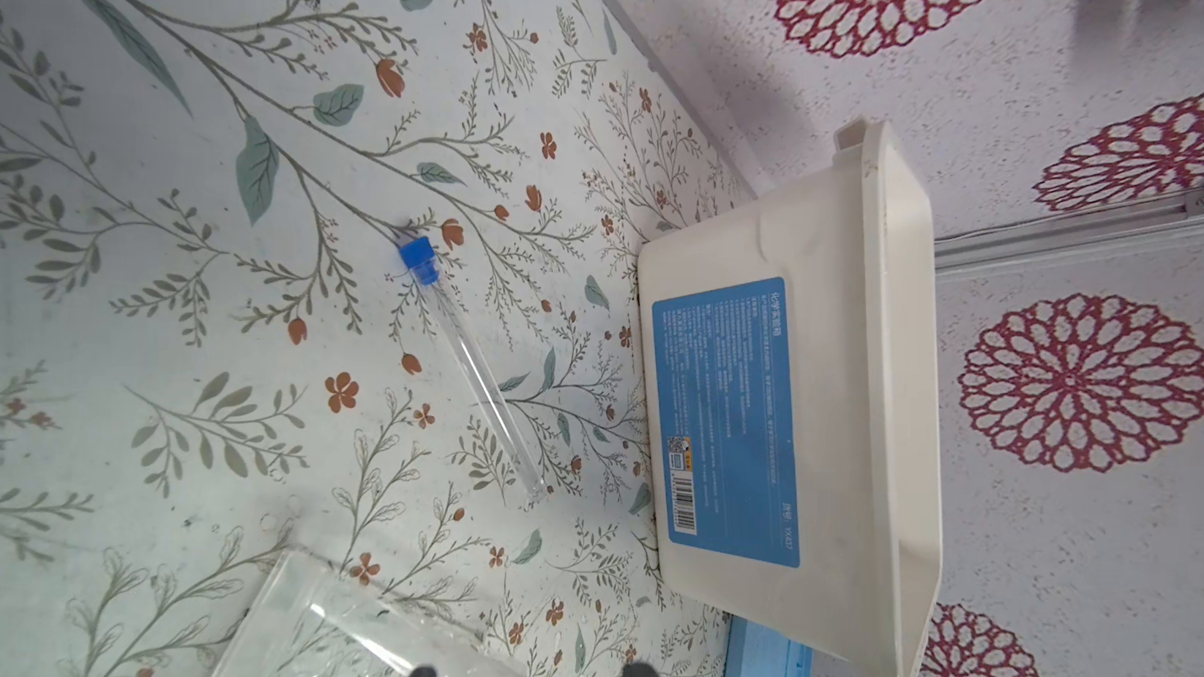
### For a robot that picked up the blue cap at column 415, row 252, which way would it carry it to reach the blue label, left or right in the frame?
right

### In the displayed image, does the small barcode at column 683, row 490 lie down or up relative to the blue label?
down

### The blue cap at column 415, row 252 is staying where it is; to get the small barcode there, must it go farther from the camera or closer to it?
closer

### left or right: which way does the small barcode go to reach the blue cap at column 415, row 252?
left

### Does the width of the blue label fall short of 7 inches?
yes

### Using the small barcode as the origin, is the blue cap at column 415, row 252 up or down along the image's vertical axis?
up

